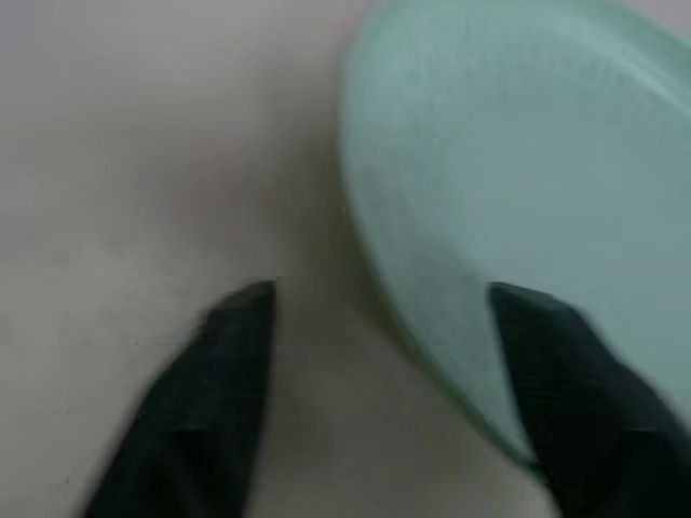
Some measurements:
Taking depth into account, pixel 379,141 and pixel 154,209 are 7 centimetres apart.
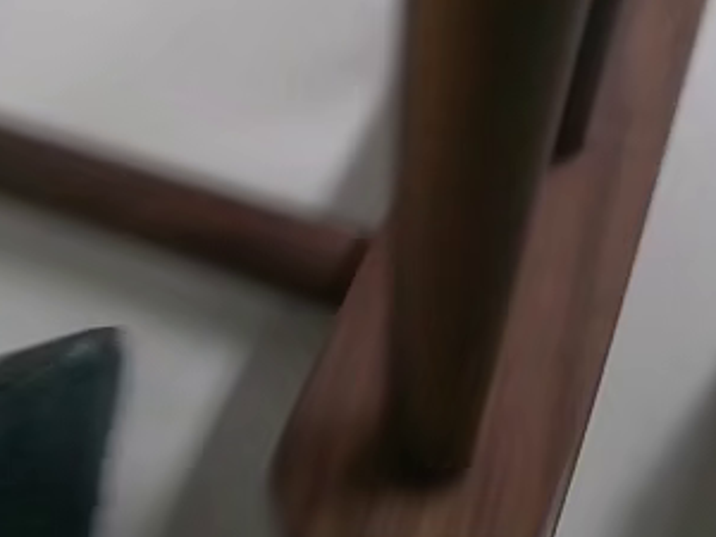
Taking depth into account, pixel 473,416 and pixel 225,478 are 3 centimetres apart.
